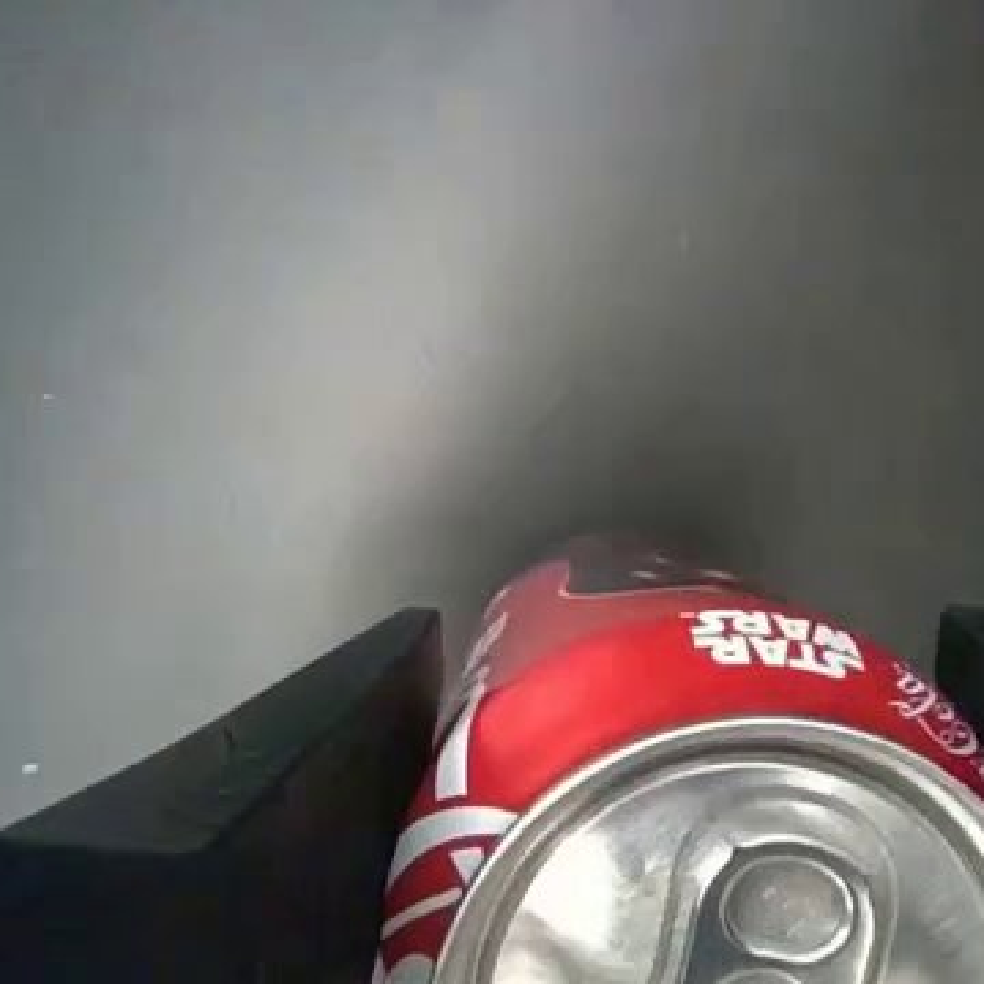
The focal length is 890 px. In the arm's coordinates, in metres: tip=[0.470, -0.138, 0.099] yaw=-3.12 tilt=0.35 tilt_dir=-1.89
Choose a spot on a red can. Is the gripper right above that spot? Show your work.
Red can: pixel (695, 796)
Spot straight below the gripper: (701, 654)
Gap right in the picture: about -0.008 m
Gap up in the picture: about -0.004 m
Picture right, in the arm's axes = (cos(yaw), sin(yaw)) = (cos(-3.12), sin(-3.12)) = (-1.000, -0.022)
Picture up, in the arm's axes = (-sin(yaw), cos(yaw)) = (0.022, -1.000)
Move = gap right * picture right + gap up * picture up = -0.008 * (-1.000, -0.022) + (-0.004) * (0.022, -1.000) = (0.008, 0.004) m
Target = tip + move = (0.470, -0.138) + (0.008, 0.004) = (0.478, -0.134) m
Length of the move = sqrt(0.008^2 + 0.004^2) = 0.009 m
Lined up (within 0.02 m)? 0.009 < 0.02, so yes
